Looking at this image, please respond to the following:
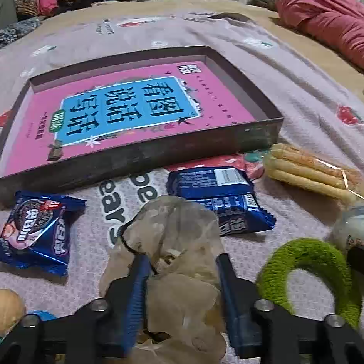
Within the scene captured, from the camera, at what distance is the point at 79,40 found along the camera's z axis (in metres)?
0.473

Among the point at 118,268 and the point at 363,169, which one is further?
the point at 363,169

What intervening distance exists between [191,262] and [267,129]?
6.74 inches

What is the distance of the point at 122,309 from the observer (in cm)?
7.4

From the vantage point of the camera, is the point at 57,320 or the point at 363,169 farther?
the point at 363,169

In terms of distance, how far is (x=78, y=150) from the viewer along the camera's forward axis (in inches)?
9.01

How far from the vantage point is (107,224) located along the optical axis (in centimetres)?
17.5

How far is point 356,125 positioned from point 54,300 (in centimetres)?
39.5

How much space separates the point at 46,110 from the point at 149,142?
194 mm

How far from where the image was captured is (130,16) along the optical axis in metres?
0.677

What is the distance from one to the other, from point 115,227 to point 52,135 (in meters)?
0.156

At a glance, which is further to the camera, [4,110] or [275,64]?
[275,64]

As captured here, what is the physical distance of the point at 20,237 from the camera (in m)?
0.137

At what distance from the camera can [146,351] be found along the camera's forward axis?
0.084m

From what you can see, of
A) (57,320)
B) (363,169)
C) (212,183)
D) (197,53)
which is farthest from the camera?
(197,53)

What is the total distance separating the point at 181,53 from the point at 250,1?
157.6cm

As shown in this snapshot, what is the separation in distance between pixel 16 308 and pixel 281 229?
193 mm

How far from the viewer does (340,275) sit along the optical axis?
0.403 feet

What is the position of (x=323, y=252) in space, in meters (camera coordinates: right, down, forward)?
(0.092, 0.044, 0.130)

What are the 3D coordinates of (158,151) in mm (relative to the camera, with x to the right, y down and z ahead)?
(-21, -27, 208)

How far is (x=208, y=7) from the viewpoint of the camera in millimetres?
918

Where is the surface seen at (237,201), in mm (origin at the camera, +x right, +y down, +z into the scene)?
(37, 13, 155)

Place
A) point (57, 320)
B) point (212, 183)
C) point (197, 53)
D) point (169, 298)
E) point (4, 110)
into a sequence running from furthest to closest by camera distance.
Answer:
point (197, 53)
point (4, 110)
point (212, 183)
point (169, 298)
point (57, 320)
